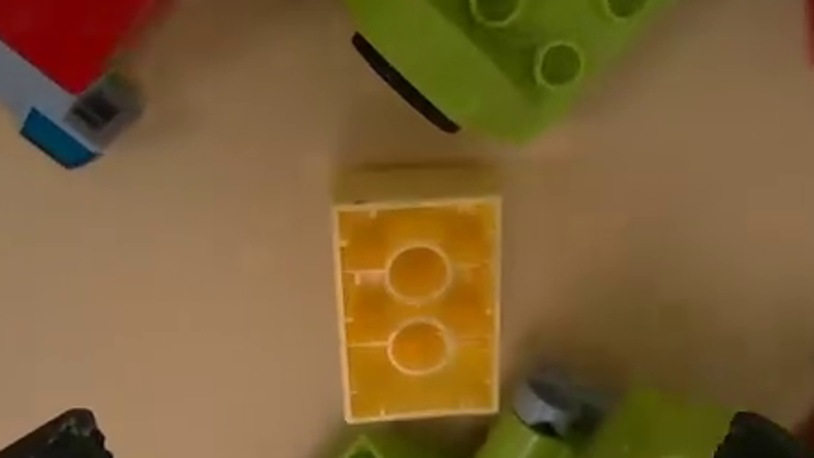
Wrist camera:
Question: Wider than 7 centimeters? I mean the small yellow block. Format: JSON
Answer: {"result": false}

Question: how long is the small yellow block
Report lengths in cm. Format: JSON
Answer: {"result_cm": 5}

